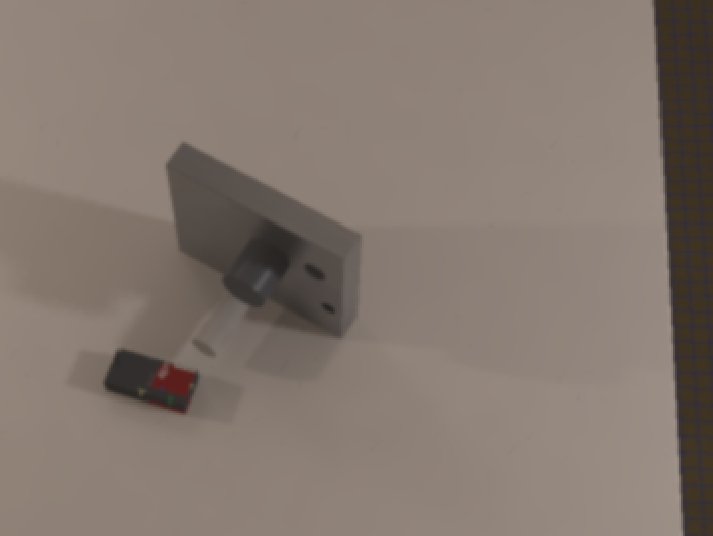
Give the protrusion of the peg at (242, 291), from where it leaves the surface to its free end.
roughly 3.1cm

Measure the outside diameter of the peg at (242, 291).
roughly 3.1cm

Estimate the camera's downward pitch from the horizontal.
roughly 62 deg

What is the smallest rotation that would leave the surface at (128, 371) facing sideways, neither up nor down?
roughly 90 deg

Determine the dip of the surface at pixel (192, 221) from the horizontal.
roughly 90 deg

